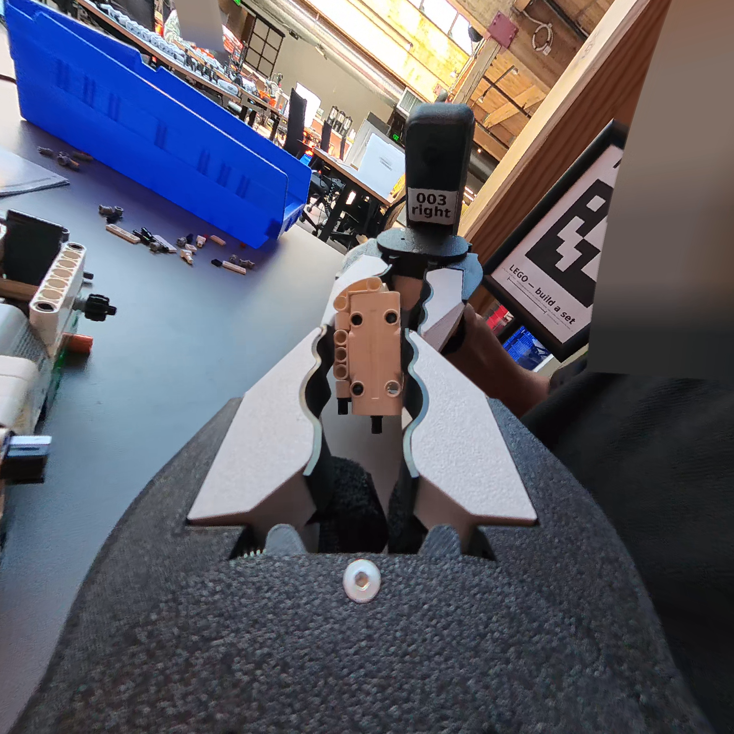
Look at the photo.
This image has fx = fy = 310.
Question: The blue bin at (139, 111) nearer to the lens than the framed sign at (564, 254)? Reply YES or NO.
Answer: YES.

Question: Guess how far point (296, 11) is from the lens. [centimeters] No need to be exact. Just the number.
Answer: 497

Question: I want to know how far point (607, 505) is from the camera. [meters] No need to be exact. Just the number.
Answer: 0.18

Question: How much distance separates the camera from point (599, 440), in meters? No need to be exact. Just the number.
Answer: 0.21

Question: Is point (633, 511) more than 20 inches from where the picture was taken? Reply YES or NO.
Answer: NO.

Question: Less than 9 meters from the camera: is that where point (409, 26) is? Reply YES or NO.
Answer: YES.

